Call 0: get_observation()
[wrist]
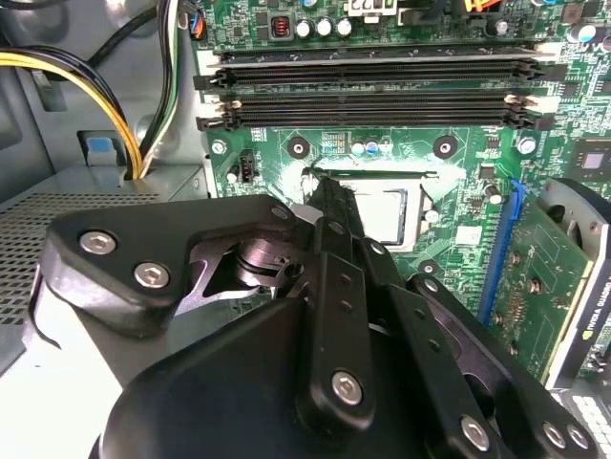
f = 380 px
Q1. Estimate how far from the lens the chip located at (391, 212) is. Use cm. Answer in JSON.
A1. {"answer_cm": 20.9}

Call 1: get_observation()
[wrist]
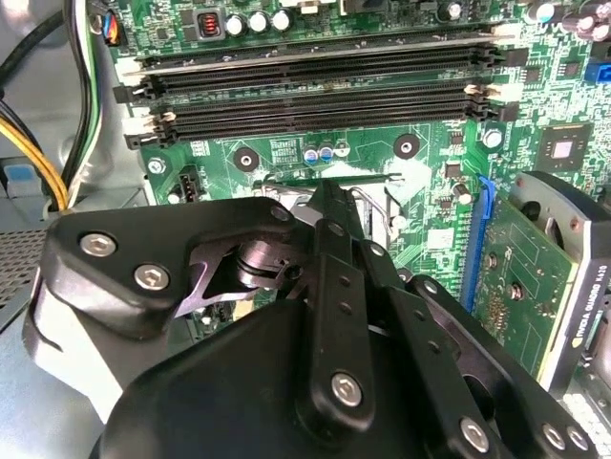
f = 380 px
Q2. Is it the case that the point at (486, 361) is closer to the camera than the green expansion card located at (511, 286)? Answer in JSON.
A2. {"answer": true}

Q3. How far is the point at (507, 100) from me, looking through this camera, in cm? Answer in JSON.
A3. {"answer_cm": 14.6}

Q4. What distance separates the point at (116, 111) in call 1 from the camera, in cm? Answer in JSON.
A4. {"answer_cm": 17.8}

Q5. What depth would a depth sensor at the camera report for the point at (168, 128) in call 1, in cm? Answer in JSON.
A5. {"answer_cm": 16.5}

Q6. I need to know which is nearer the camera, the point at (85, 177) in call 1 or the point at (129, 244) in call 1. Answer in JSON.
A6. {"answer": "point at (129, 244) in call 1"}

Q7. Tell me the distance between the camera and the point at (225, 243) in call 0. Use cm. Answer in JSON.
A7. {"answer_cm": 9.9}

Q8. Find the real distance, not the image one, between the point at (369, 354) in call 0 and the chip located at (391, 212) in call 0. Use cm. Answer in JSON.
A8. {"answer_cm": 14.4}

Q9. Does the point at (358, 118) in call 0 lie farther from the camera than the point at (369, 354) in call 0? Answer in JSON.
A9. {"answer": true}

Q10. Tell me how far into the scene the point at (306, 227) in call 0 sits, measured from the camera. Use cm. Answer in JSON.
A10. {"answer_cm": 12.6}

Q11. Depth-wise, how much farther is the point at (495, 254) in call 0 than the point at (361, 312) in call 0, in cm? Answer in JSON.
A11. {"answer_cm": 12.9}

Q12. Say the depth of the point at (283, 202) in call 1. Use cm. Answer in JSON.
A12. {"answer_cm": 18.8}

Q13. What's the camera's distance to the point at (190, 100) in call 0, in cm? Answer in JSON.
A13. {"answer_cm": 20.4}

